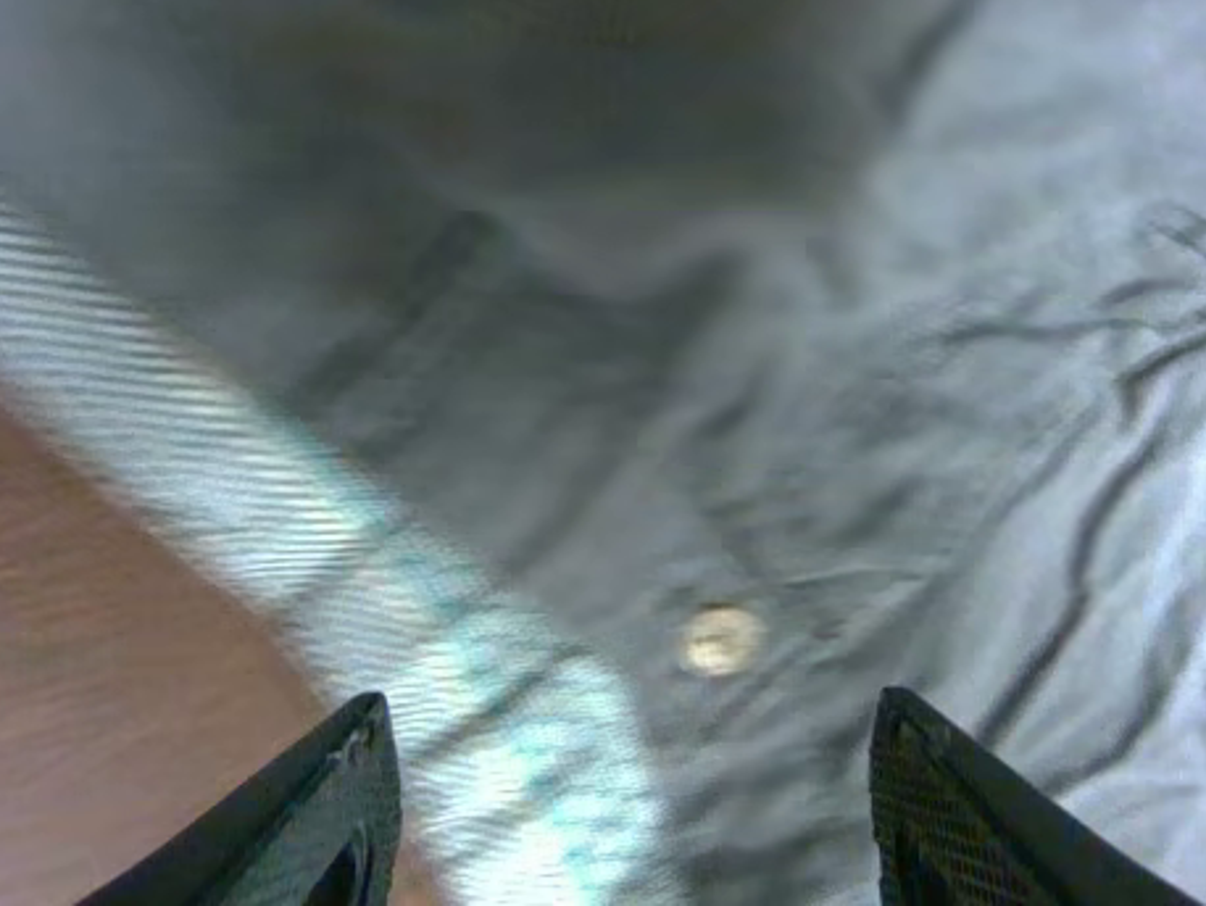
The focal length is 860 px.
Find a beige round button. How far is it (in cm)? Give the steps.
Pixel: (722, 630)
Endpoints: (721, 607), (721, 675)
Apparent span = 675 − 607 = 68 px
Actual span ≈ 1.6 cm
Distance = focal length × actual span / apparent span = 860 × 1.6 / 68 = 20.2 cm
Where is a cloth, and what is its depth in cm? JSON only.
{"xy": [1044, 441], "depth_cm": 24.8}
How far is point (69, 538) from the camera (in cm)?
13.1
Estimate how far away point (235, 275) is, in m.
0.14
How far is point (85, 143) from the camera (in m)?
0.12
